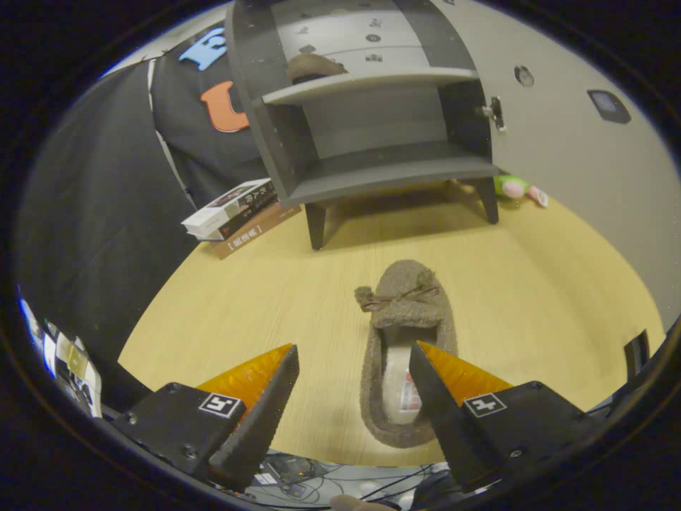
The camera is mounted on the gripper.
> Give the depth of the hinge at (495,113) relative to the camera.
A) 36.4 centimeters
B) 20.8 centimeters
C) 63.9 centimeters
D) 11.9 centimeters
B)
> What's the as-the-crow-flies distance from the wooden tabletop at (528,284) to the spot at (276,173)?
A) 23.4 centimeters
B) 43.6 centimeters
B)
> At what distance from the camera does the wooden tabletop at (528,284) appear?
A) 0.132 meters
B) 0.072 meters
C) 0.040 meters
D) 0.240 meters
D)
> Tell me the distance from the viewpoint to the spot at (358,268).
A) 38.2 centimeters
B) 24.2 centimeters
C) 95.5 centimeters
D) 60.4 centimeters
A)
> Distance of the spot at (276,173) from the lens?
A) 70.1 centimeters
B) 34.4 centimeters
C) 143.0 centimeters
B)
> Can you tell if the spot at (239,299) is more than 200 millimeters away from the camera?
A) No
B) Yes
B)
